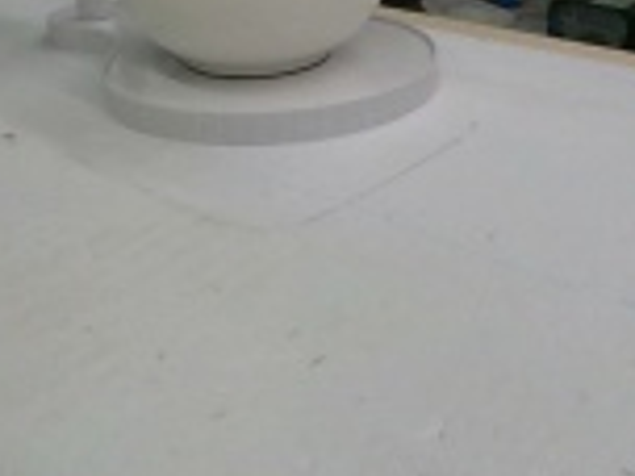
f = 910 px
Prompt: Which lies at a shorter distance from the camera: the surface at (298, 377) or the surface at (14, 77)?
Response: the surface at (298, 377)

Prompt: What is the distance between the camera and the surface at (545, 110)?
Response: approximately 40.6 centimeters

Prompt: Please report the distance between the lens and the surface at (407, 319).
Response: approximately 26.8 centimeters

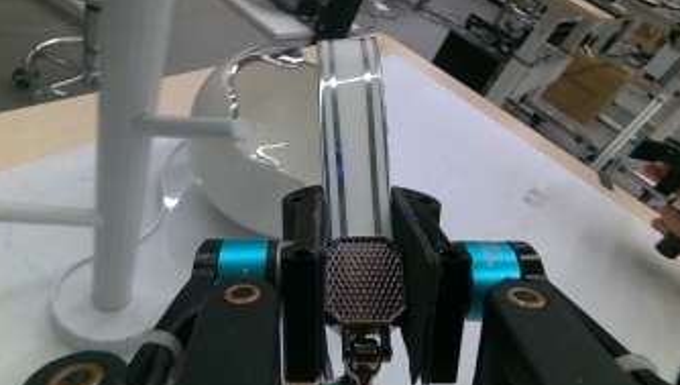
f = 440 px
Prompt: Which lies at a shorter distance from the camera: the surface at (528, 104) or the surface at (532, 5)?
Response: the surface at (528, 104)

Prompt: What is the distance between the camera and the surface at (184, 304)?
Response: approximately 7.3 centimeters

Prompt: Please report the distance between the lens and the surface at (51, 64).
Response: approximately 129.5 centimeters

